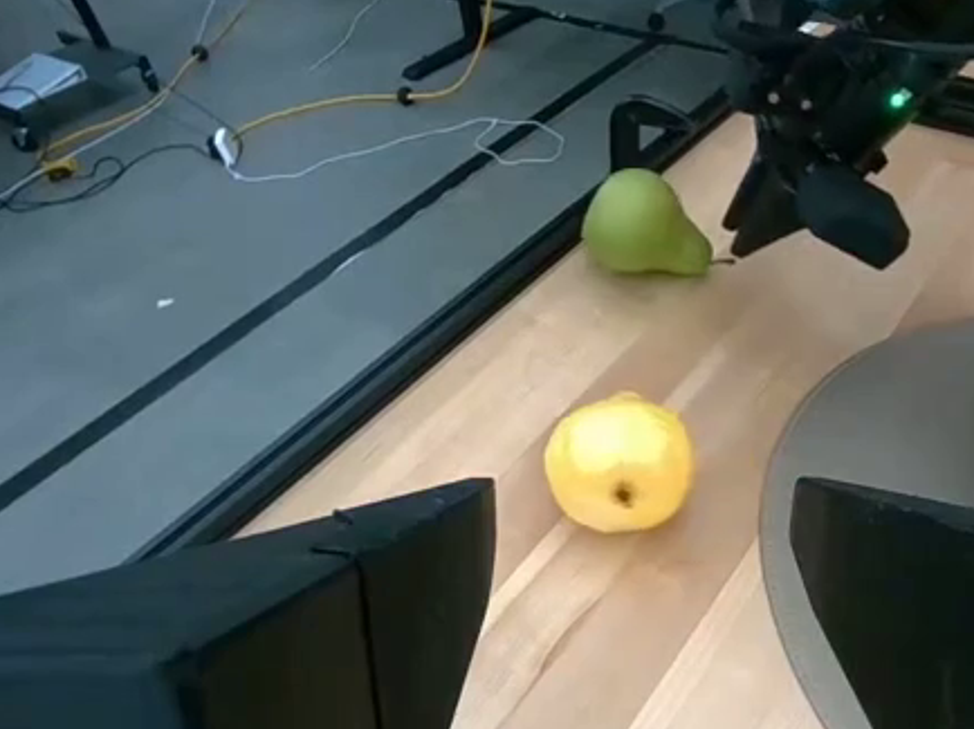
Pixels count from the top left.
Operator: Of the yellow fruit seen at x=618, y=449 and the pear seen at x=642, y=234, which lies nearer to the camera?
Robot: The yellow fruit.
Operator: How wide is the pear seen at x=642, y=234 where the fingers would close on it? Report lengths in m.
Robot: 0.086 m.
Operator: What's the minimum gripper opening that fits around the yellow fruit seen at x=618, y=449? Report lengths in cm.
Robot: 8.1 cm.
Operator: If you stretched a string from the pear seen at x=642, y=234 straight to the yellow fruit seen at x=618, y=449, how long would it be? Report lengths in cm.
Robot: 23.6 cm.
